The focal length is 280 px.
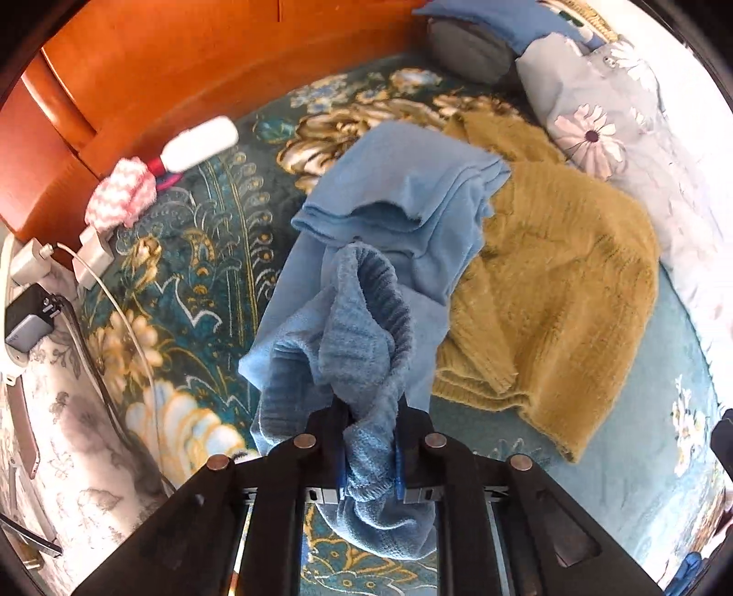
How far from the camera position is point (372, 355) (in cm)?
11.1

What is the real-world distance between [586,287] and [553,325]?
0.284ft

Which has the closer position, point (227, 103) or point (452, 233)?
point (452, 233)

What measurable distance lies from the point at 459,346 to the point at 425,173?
0.125 meters

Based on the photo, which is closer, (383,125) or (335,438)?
(335,438)

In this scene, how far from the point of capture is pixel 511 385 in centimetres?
18.6

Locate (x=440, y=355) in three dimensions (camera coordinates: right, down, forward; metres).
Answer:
(0.052, 0.029, 0.190)

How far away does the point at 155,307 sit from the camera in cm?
20.8

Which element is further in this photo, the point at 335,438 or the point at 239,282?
the point at 239,282

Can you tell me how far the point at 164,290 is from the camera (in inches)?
8.42

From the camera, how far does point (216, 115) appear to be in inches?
10.66

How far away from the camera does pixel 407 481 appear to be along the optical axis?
0.069 meters

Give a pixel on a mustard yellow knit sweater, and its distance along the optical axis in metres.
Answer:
(564, 284), 0.228 metres

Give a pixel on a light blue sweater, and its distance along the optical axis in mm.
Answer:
(390, 239), 190 mm

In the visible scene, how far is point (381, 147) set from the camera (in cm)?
20.7

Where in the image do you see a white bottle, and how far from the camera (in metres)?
[202,142], 0.244 metres

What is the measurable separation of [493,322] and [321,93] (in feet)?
1.231

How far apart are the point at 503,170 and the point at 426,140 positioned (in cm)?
8.3

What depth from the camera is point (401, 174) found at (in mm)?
176

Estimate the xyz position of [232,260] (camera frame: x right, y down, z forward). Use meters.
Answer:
(-0.118, -0.047, 0.227)

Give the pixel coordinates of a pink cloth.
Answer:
[122, 200]
